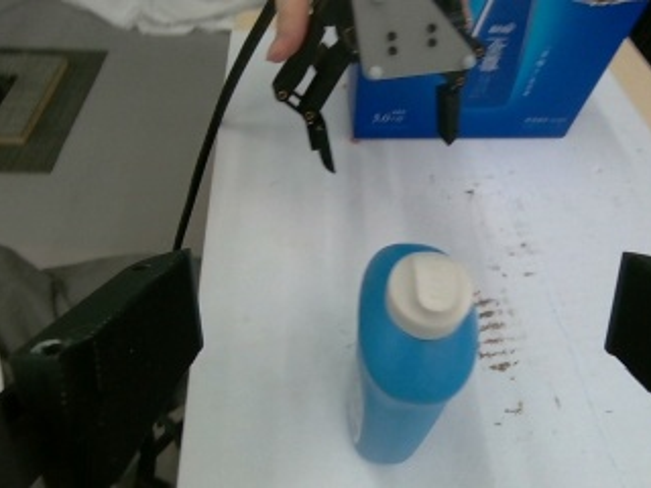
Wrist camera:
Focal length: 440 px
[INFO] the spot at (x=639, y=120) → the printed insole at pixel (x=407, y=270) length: can't see any printed insole
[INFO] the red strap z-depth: not found
